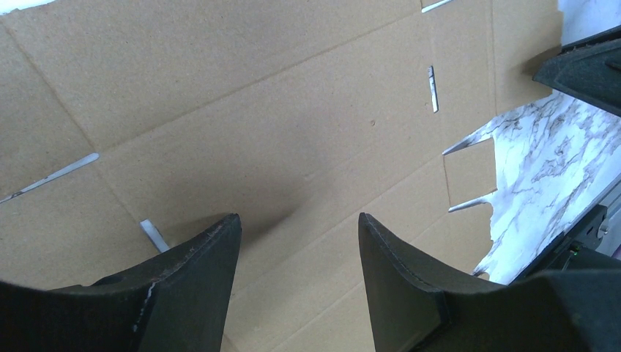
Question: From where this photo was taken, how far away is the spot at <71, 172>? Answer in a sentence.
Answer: The spot at <71, 172> appears at a camera distance of 11.5 cm.

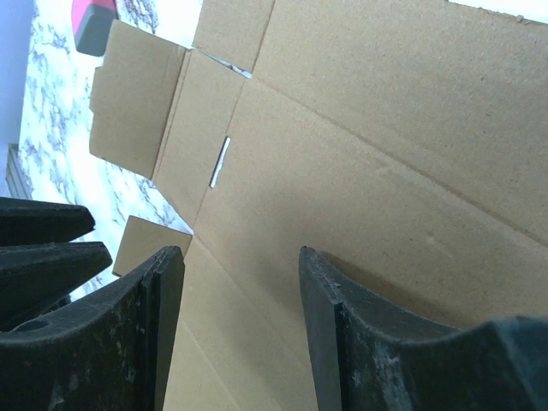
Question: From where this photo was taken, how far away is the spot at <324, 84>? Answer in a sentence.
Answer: The spot at <324, 84> appears at a camera distance of 14.8 cm.

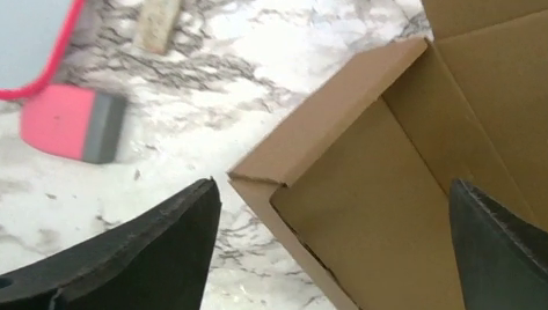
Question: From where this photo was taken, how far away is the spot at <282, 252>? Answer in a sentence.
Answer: The spot at <282, 252> appears at a camera distance of 32.4 cm.

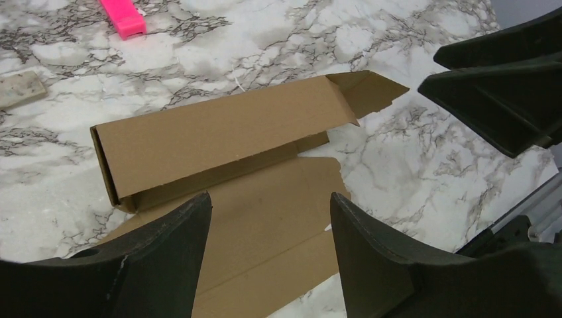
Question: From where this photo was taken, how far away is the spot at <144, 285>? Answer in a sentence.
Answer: The spot at <144, 285> appears at a camera distance of 7.6 cm.

